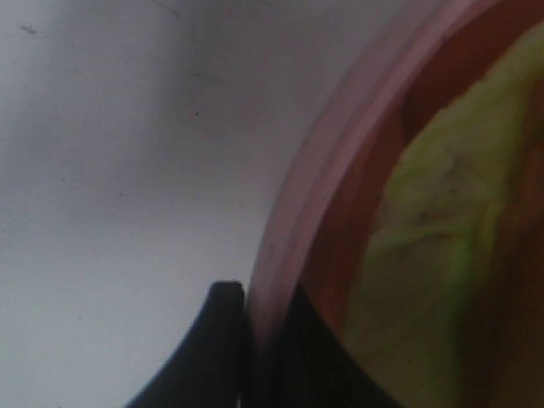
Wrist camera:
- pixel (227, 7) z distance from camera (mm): 191
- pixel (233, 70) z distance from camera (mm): 199
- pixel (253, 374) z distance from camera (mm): 101
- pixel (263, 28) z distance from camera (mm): 199
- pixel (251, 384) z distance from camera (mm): 101
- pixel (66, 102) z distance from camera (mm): 181
